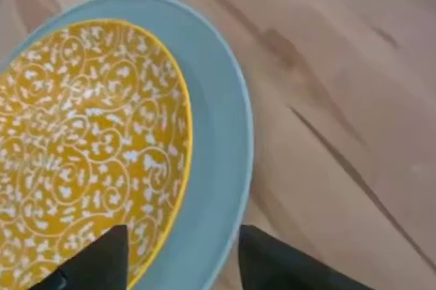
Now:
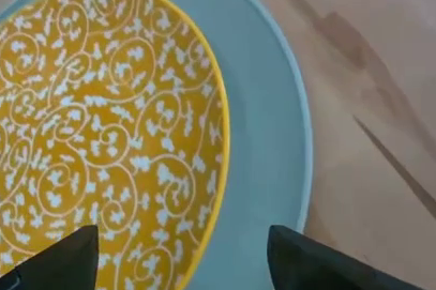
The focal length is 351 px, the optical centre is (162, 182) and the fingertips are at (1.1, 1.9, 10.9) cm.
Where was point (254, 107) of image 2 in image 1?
[211, 104]
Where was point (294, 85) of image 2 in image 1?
[237, 82]
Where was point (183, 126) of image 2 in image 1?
[161, 124]
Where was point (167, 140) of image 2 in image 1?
[150, 136]
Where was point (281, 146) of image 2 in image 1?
[231, 129]
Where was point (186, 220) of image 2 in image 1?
[165, 193]
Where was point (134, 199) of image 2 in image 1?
[127, 183]
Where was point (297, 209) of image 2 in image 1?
[244, 171]
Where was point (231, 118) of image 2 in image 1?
[193, 112]
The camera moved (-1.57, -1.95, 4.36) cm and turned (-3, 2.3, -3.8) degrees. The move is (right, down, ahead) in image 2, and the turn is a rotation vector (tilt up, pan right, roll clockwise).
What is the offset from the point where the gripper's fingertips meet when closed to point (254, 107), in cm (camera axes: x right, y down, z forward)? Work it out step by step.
Match in image 1: (211, 104)
Lens distortion: small
Corrected for the turn = (211, 104) rotated by (3, -2.3, 3.8) degrees = (203, 88)
Parallax in x = 203 − 254 = -51 px
Pixels from centre = 203 − 162 = 41 px
Depth = (focal length × move right − pixels from centre × move ahead) / parallax = (351 × (-1.57) − 41 × 4.36) / (-51) = (-551.07 − 178.76) / (-51) = -729.83 / (-51) = 14.3 cm
Right of the camera = (x − centre x) × depth / focal length = (254 − 162) × 14.3 / 351 = 3.7 cm
Down from the camera = (y − centre y) × depth / focal length = (107 − 182) × 14.3 / 351 = -3.1 cm
Offset = (right, down, depth) − fingertips = (3.7, -3.1, 14.3) − (1.1, 1.9, 10.9) = (2.6, -5.0, 3.4) cm
Is that point where the fingertips would close? no
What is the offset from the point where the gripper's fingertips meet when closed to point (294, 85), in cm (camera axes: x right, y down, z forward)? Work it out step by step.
Match in image 1: (237, 82)
Lens distortion: small
Corrected for the turn = (237, 82) rotated by (3, -2.3, 3.8) degrees = (231, 68)
Parallax in x = 231 − 294 = -63 px
Pixels from centre = 231 − 162 = 69 px
Depth = (focal length × move right − pixels from centre × move ahead) / parallax = (351 × (-1.57) − 69 × 4.36) / (-63) = (-551.07 − 300.84) / (-63) = -851.91 / (-63) = 13.5 cm
Right of the camera = (x − centre x) × depth / focal length = (294 − 162) × 13.5 / 351 = 5.1 cm
Down from the camera = (y − centre y) × depth / focal length = (85 − 182) × 13.5 / 351 = -3.7 cm
Offset = (right, down, depth) − fingertips = (5.1, -3.7, 13.5) − (1.1, 1.9, 10.9) = (4.0, -5.6, 2.6) cm
Is that point where the fingertips would close? no
